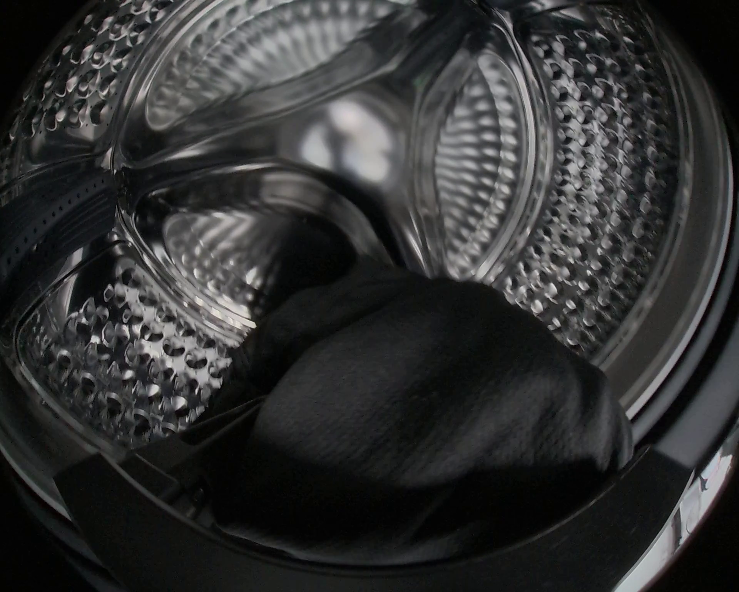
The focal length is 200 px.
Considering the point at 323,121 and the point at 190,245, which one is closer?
the point at 323,121

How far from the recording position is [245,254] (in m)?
0.184

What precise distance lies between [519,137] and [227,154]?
1.015ft

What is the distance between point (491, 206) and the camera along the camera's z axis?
0.214 meters

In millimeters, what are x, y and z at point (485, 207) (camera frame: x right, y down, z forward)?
(143, -108, 214)

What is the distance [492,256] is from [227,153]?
1.061 feet

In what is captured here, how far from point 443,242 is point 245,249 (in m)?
0.210

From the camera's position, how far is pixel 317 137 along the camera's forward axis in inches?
5.01

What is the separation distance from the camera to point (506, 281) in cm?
24.2

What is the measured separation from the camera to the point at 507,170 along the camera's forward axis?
18.9cm

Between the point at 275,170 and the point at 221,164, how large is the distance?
0.165ft

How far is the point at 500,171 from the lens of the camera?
0.619 ft

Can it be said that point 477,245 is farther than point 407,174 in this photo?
Yes

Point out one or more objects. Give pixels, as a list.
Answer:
- dark garment (432, 416)
- drum (601, 193)

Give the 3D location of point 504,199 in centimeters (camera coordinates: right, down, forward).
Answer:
(17.1, -12.1, 21.0)

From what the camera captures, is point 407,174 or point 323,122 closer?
point 323,122

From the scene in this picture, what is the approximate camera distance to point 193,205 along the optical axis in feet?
0.463

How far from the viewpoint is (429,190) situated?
167mm
